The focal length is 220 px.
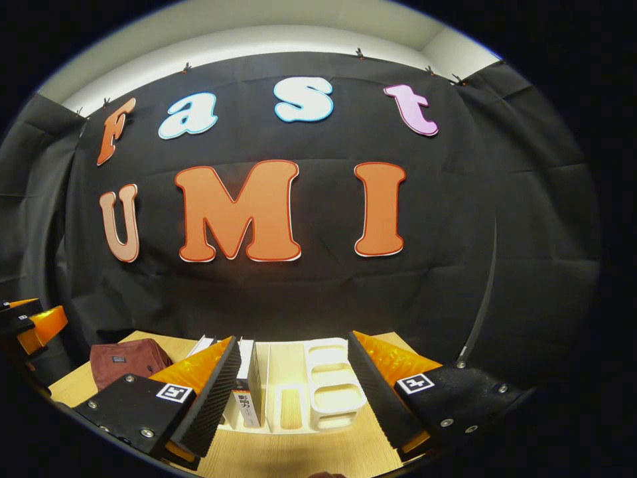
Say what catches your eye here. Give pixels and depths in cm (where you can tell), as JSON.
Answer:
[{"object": "white bookshelf", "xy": [322, 385], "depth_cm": 32.7}, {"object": "schoolbag", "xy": [129, 360], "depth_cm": 31.8}, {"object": "table", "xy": [289, 458]}]

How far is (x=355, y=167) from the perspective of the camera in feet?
1.919

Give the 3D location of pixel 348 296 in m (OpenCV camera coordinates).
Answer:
(0.102, 0.213, 0.677)

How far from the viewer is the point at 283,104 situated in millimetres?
530

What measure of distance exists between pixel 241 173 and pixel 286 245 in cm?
26.3

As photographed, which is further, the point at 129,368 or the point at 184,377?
the point at 129,368

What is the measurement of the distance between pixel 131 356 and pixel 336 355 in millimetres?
592

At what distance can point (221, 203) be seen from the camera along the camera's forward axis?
0.538m

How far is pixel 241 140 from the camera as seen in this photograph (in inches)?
20.68

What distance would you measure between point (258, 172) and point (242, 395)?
58.7cm

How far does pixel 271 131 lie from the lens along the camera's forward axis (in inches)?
21.03

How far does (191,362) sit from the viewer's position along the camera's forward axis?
9.0 cm

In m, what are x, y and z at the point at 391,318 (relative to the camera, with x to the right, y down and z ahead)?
(0.296, 0.343, 0.738)

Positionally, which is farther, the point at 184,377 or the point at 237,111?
the point at 237,111

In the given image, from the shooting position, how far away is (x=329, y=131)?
56.0cm

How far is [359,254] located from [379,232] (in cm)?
9.8

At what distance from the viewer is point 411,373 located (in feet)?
0.266

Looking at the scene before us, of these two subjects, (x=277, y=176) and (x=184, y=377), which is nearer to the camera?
(x=184, y=377)
